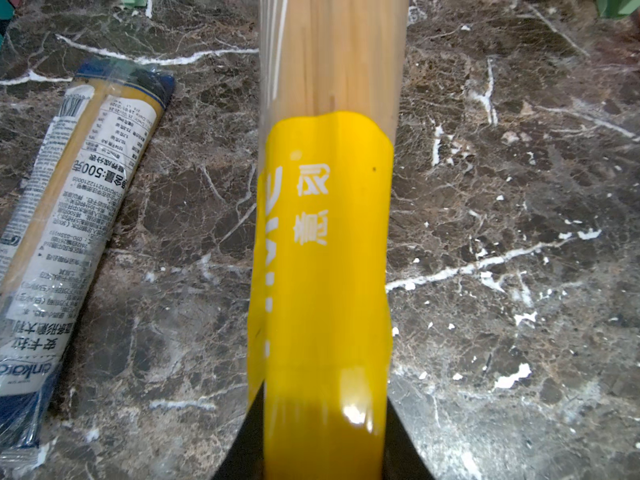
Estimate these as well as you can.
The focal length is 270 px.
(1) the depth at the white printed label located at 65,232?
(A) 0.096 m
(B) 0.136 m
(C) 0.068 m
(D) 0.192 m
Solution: D
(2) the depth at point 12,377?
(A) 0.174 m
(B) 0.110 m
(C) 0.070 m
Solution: A
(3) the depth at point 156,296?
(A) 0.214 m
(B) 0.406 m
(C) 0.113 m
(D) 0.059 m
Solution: A
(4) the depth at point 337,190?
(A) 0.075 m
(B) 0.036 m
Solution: A
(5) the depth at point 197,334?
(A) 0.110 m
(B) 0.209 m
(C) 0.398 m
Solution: B
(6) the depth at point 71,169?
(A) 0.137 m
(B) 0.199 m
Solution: B
